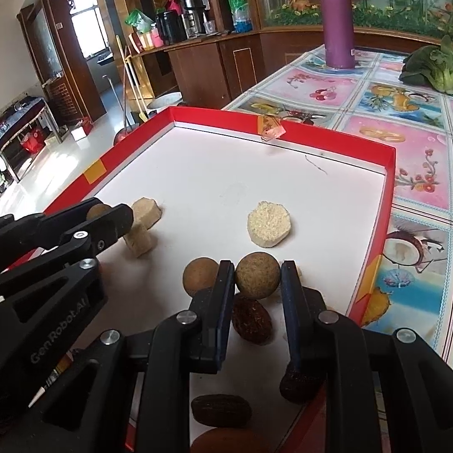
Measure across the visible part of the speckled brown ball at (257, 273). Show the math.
Real size ≈ 2.2 cm
Endpoints: (257, 252), (257, 299)
Size in pixels = 299 - 252 = 47 px
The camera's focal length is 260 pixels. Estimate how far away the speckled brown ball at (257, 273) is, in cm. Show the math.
Distance from the camera = focal length * real size / size in pixels = 260 * 2.2 / 47 = 12.2 cm
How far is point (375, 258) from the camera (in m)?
0.13
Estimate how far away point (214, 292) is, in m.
0.09
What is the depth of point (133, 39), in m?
1.46
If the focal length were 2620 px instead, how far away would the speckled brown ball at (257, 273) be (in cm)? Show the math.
Distance from the camera = focal length * real size / size in pixels = 2620 * 2.2 / 47 = 122.6 cm
